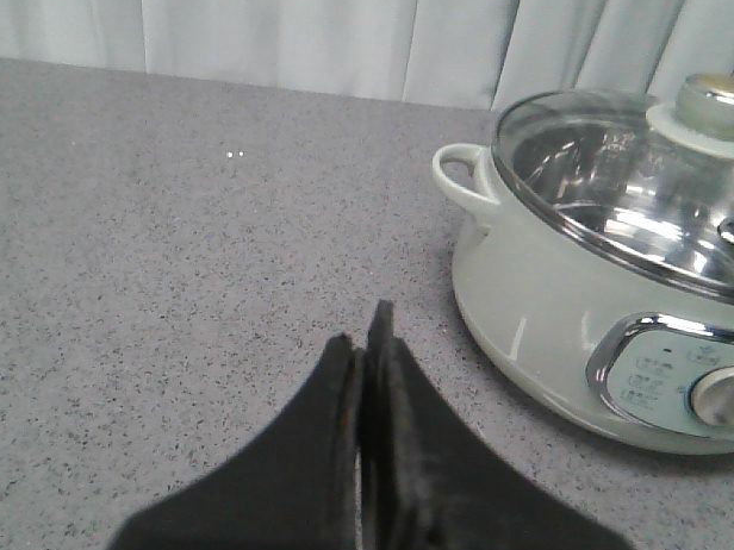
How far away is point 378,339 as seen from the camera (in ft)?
0.41

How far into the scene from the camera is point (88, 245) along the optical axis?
17.86 inches

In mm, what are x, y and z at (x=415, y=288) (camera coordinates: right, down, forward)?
(38, 11, 456)

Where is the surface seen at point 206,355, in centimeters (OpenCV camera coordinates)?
(-10.4, 5.2, 38.4)

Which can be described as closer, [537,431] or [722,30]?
[537,431]

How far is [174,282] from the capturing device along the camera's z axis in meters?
0.43

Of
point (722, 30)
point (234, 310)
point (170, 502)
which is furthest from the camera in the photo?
point (722, 30)

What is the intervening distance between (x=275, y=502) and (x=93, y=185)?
0.52m

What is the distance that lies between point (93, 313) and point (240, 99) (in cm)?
37.1

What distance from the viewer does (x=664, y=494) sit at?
1.116 ft

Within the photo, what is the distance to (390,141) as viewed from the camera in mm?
647

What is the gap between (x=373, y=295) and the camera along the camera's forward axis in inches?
17.50

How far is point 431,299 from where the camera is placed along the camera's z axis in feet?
1.47

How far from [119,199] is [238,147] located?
141 mm

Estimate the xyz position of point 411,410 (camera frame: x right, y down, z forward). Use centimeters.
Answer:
(0.7, 2.1, 9.2)

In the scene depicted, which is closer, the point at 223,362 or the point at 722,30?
the point at 223,362

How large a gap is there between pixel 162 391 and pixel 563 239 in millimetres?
248

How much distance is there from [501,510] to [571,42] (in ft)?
2.39

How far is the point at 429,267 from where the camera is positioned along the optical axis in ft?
1.57

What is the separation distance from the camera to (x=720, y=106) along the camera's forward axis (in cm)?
31.2

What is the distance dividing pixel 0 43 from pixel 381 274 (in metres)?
0.57

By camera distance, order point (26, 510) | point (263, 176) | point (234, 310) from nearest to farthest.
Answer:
point (26, 510)
point (234, 310)
point (263, 176)

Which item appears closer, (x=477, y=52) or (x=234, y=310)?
(x=234, y=310)
